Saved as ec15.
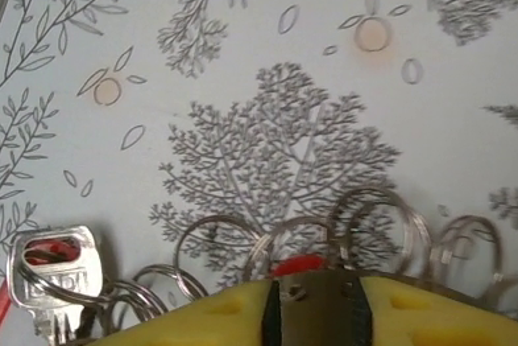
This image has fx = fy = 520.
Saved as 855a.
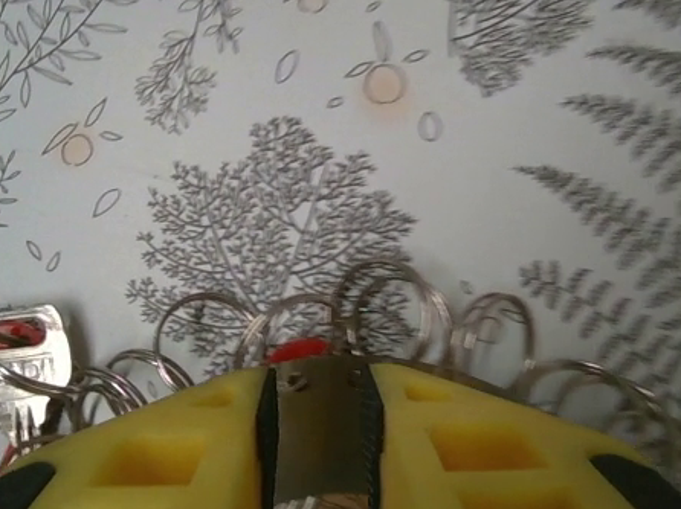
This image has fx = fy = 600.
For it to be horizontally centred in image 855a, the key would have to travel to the right.
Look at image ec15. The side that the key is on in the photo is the left.
